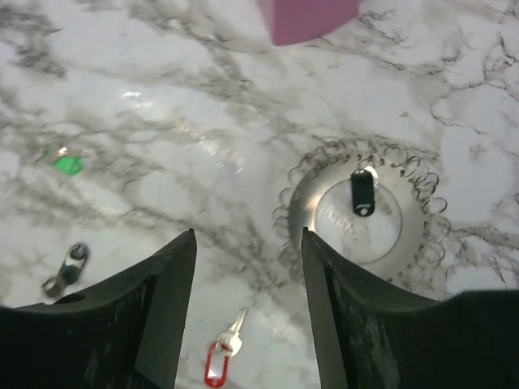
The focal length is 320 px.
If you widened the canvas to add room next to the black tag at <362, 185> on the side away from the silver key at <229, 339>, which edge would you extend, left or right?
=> right
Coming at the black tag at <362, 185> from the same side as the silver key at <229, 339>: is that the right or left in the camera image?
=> left
